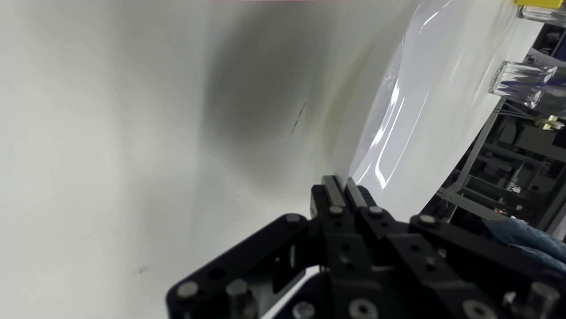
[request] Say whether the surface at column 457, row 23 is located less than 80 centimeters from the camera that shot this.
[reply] yep
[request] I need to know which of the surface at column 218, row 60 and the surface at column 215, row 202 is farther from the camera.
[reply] The surface at column 215, row 202 is farther.
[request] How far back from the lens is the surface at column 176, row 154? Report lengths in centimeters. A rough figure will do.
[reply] Around 14 centimeters.
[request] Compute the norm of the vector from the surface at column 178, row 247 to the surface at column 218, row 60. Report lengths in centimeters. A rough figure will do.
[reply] Approximately 10 centimeters.
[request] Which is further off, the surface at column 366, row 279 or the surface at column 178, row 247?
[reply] The surface at column 178, row 247 is farther.
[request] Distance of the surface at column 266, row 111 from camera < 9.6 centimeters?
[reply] nope
